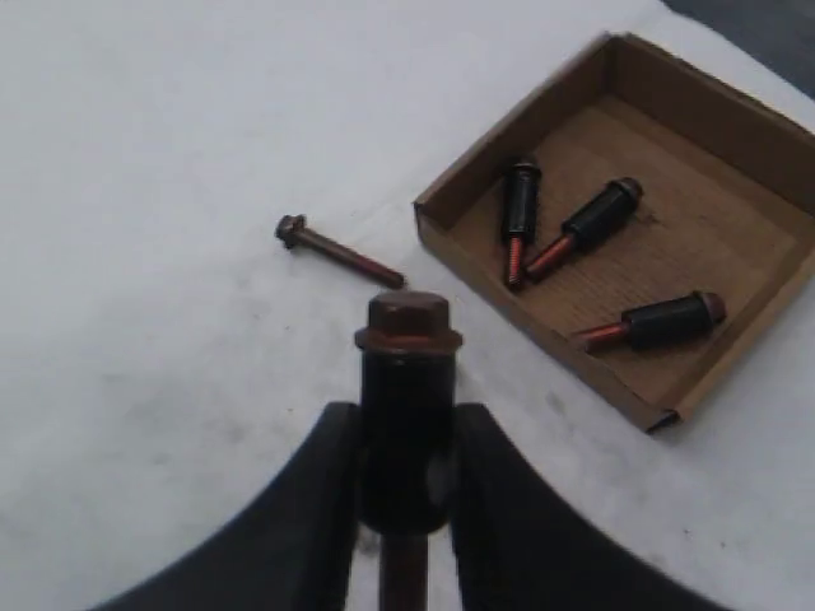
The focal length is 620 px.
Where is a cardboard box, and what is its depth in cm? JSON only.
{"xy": [722, 166], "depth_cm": 34.0}
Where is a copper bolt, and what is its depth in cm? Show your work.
Pixel: (293, 229)
Endpoints: (277, 225), (396, 271)
Span in the image = √((396 - 277)² + (271 - 225)²) = 128 px
Real span ≈ 6.7 cm
Depth = focal length · real span / span in the image = 620 · 6.7 / 128 = 32.5 cm
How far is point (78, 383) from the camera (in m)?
0.315
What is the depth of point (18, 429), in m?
0.306
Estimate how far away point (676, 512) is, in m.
0.266
